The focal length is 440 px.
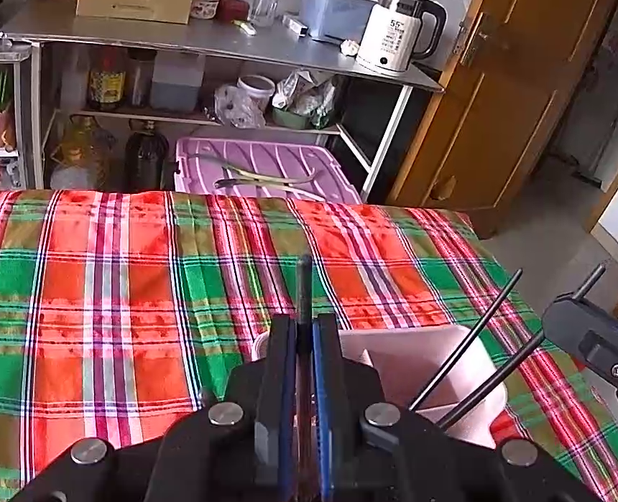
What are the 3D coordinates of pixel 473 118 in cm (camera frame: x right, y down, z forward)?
(57.1, -44.7, 140.0)

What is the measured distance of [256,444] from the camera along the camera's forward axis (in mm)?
78

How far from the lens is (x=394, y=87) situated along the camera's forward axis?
1.270 m

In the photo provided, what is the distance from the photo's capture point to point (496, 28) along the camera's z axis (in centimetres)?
114.9

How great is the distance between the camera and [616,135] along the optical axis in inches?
124.90

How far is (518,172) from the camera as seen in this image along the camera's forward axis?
179.3 cm

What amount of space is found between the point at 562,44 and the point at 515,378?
1.474m

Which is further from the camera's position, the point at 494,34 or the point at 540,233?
the point at 540,233

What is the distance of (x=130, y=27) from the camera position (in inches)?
36.11

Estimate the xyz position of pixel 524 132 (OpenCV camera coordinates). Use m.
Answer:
(0.884, -0.468, 1.604)

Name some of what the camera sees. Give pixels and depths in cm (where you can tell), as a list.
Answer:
- purple bin [269,170]: 133.4 cm
- pale pink utensil holder [427,357]: 28.2 cm
- dark chopstick [305,285]

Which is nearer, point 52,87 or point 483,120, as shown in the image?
point 52,87

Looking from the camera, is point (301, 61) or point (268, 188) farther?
point (268, 188)

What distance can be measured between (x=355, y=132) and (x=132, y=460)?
1.506 metres

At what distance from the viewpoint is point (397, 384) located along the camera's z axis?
28.6cm

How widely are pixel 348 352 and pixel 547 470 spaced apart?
0.202m

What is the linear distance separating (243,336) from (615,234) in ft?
9.685

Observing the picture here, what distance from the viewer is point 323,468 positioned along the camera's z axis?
0.075 meters
